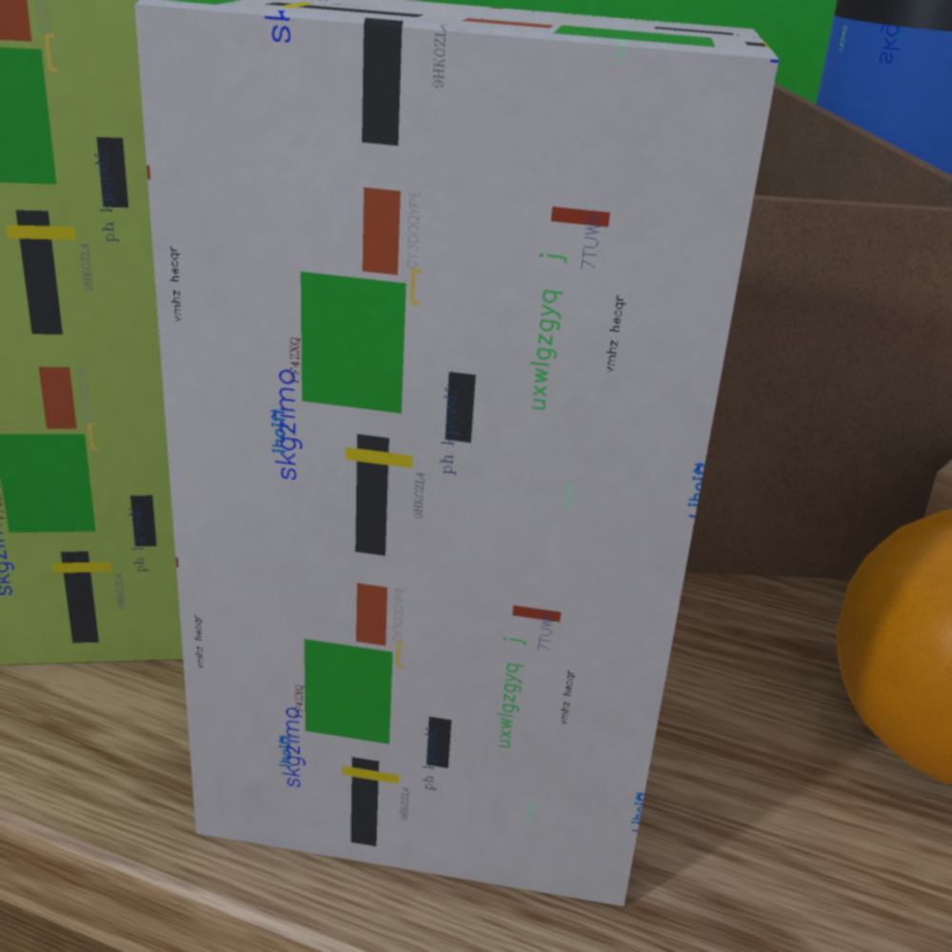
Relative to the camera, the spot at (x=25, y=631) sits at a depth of 28.0cm.
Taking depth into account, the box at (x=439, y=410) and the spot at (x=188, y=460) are 4.8cm apart.
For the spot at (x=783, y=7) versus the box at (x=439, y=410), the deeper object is the spot at (x=783, y=7).
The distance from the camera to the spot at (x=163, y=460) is 26.3cm.
